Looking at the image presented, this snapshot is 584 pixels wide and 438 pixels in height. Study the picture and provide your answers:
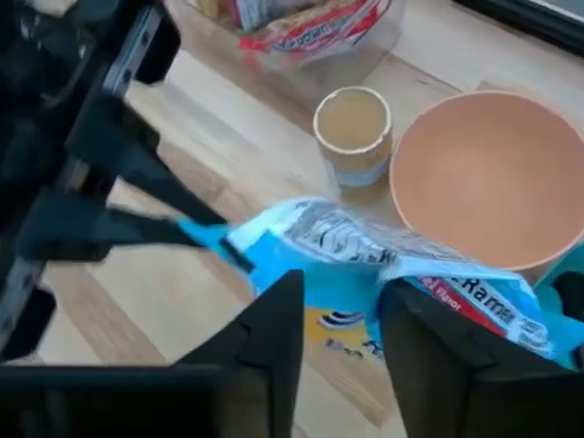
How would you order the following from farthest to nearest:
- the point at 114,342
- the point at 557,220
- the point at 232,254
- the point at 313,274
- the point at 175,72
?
the point at 175,72 → the point at 114,342 → the point at 557,220 → the point at 232,254 → the point at 313,274

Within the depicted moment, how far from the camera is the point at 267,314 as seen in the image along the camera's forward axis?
7.7 cm

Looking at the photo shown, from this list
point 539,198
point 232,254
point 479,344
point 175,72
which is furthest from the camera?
point 175,72

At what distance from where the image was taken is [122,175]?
16.5cm

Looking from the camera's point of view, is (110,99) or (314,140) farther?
(314,140)

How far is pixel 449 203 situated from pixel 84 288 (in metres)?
0.380

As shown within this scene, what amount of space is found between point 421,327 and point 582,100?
0.420m

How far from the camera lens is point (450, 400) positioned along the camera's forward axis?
62 mm

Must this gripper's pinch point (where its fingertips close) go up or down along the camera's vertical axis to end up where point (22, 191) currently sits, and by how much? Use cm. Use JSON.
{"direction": "up", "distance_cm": 3.0}

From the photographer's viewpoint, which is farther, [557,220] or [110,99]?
[557,220]

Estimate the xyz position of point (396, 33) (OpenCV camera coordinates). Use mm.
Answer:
(118, -211, 444)

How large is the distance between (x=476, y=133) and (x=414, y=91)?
0.100m

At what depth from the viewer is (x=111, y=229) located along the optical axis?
0.533 feet

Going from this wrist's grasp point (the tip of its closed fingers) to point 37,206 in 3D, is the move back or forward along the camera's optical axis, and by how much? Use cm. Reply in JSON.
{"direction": "forward", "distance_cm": 4.3}

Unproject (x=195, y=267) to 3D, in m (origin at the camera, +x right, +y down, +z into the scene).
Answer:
(-0.098, 0.049, 0.405)

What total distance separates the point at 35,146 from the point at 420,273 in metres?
0.153

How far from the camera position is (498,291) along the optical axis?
0.375ft

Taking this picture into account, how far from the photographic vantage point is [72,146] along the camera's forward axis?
155 mm

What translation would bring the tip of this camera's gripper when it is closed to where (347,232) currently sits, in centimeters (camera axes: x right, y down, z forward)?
(0.2, -1.5, 0.6)

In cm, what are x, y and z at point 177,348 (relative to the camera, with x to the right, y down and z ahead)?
(-11.0, 12.4, 38.0)

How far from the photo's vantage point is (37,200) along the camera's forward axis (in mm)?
152

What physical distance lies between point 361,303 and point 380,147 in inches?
7.94

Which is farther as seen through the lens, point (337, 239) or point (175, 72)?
point (175, 72)

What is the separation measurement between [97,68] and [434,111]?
10.00 inches

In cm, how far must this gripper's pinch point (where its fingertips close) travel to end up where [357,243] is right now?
1.3

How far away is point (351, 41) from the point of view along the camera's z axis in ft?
1.214

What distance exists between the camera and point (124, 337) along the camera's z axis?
0.396 meters
